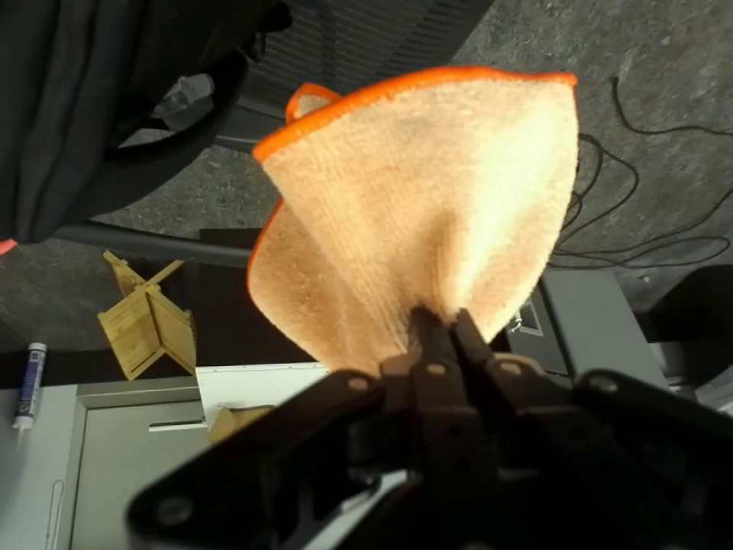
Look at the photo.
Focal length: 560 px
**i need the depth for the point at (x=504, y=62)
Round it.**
1.2 metres

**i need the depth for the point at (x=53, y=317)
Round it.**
1.9 metres

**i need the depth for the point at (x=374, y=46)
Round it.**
0.7 metres

